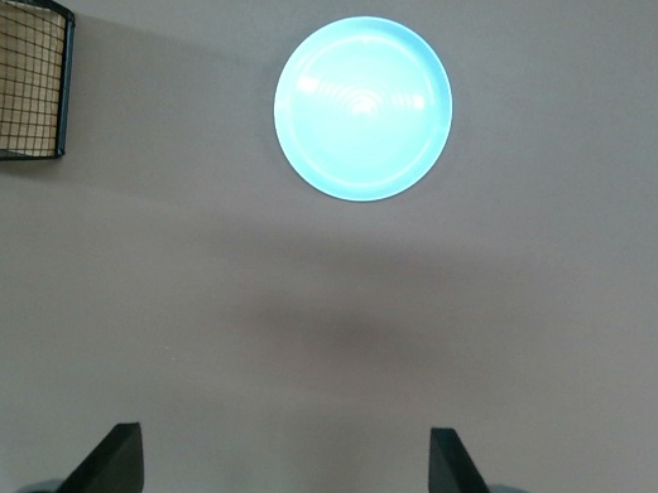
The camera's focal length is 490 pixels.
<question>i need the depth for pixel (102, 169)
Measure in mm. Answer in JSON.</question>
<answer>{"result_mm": 557}</answer>
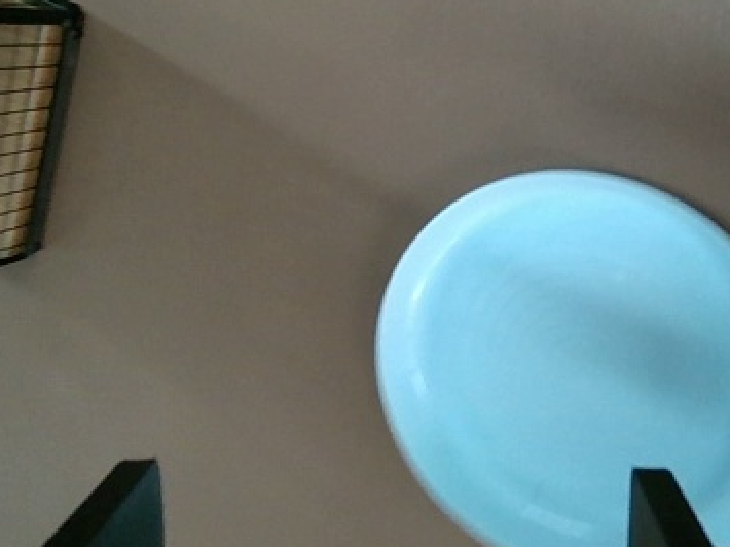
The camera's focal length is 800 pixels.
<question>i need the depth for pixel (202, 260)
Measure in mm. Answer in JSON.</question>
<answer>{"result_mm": 443}</answer>
